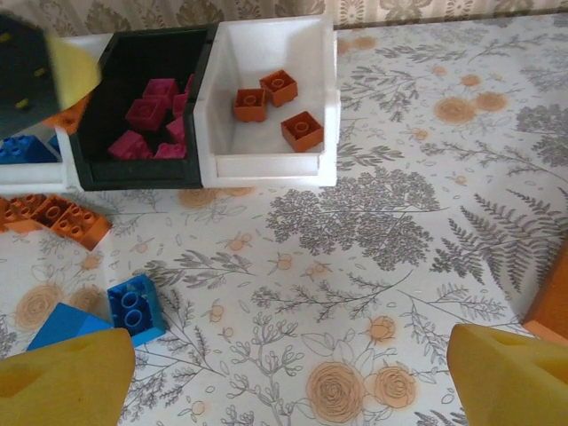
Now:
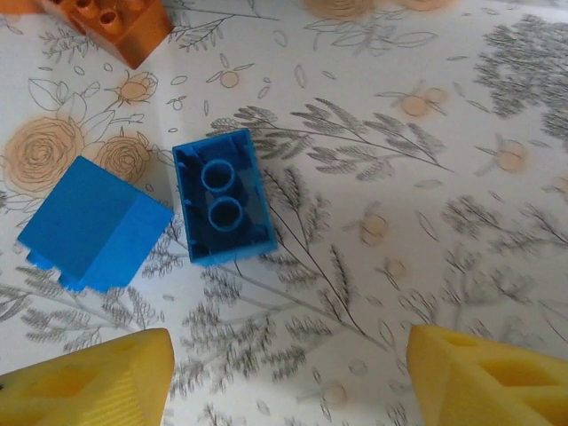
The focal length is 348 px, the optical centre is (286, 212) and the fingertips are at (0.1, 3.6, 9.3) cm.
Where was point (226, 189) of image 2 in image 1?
[133, 305]
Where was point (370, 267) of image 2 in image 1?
[215, 334]
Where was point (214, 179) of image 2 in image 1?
[127, 302]
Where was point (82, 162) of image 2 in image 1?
[61, 306]
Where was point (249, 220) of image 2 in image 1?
[148, 319]
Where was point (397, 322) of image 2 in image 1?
[229, 360]
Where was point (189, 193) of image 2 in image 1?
[116, 311]
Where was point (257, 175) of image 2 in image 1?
[148, 296]
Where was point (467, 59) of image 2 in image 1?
[262, 216]
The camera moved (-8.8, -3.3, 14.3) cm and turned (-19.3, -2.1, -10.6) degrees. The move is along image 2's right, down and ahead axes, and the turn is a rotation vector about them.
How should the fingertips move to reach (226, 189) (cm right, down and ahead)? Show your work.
Match in image 1: (133, 305)
Lens distortion: small
Corrected for the turn = (133, 305) rotated by (19.3, 2.1, 10.6) degrees = (147, 158)
Shift in x = 147 - 226 = -79 px
Pixels from centre = 147 - 286 = -139 px
Depth = (focal length * move right - pixels from centre * move ahead) / shift = (348 * (-8.8) - (-139) * 14.3) / (-79) = (-3062.4 - (-1987.7)) / (-79) = -1074.7 / (-79) = 13.6 cm
Right of the camera = (x - centre x) * depth / focal length = (226 - 286) * 13.6 / 348 = -2.3 cm
Down from the camera = (y - centre y) * depth / focal length = (189 - 212) * 13.6 / 348 = -0.9 cm
From the fingertips = (right, down, depth) - fingertips = (-2.3, -0.9, 13.6) - (0.1, 3.6, 9.3) = (-2.4, -4.5, 4.3) cm
Between the fingers? no
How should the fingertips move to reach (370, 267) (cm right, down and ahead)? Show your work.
Match in image 1: (215, 334)
Lens distortion: small
Corrected for the turn = (215, 334) rotated by (19.3, 2.1, 10.6) degrees = (222, 199)
Shift in x = 222 - 370 = -148 px
Pixels from centre = 222 - 286 = -64 px
Depth = (focal length * move right - pixels from centre * move ahead) / shift = (348 * (-8.8) - (-64) * 14.3) / (-148) = (-3062.4 - (-915.2)) / (-148) = -2147.2 / (-148) = 14.5 cm
Right of the camera = (x - centre x) * depth / focal length = (370 - 286) * 14.5 / 348 = 3.5 cm
Down from the camera = (y - centre y) * depth / focal length = (267 - 212) * 14.5 / 348 = 2.3 cm
From the fingertips = (right, down, depth) - fingertips = (3.5, 2.3, 14.5) - (0.1, 3.6, 9.3) = (3.4, -1.3, 5.2) cm
Between the fingers? no
